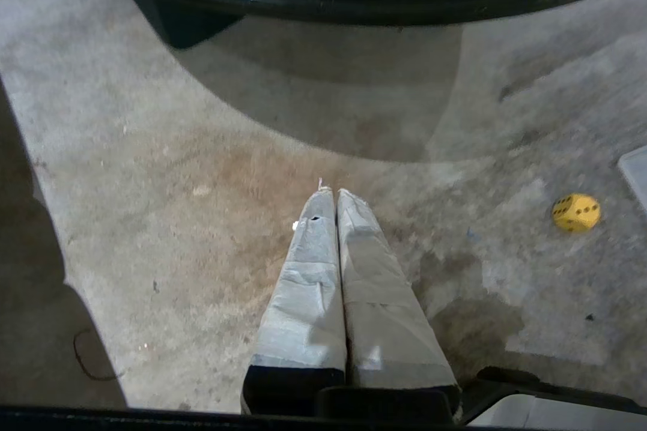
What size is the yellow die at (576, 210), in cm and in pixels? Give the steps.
Real size ≈ 6.2 cm
Opposite edges: (576, 193), (576, 231)
Size in the image = 231 − 193 = 38 px
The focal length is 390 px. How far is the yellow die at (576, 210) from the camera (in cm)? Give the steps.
Distance from the camera = focal length × real size ÷ size in the image = 390 × 6.2 ÷ 38 = 63.6 cm
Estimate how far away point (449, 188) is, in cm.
67.2
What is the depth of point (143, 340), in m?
0.59
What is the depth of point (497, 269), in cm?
64.9
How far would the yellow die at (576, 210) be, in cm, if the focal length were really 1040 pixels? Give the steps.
Distance from the camera = focal length × real size ÷ size in the image = 1040 × 6.2 ÷ 38 = 169.7 cm
